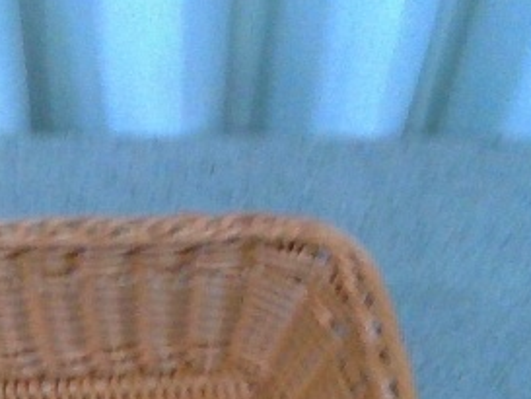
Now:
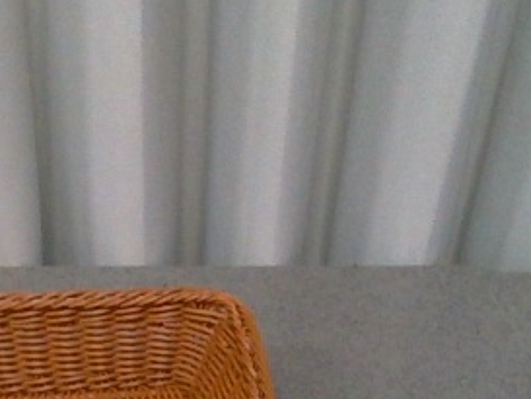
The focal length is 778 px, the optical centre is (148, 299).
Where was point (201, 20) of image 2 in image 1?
out of view
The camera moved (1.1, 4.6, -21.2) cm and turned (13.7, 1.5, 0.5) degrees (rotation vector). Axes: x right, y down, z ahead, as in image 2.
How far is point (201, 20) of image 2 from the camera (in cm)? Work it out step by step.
Match in image 1: out of view, so can't triangulate
Estimated depth ≈ 59.7 cm
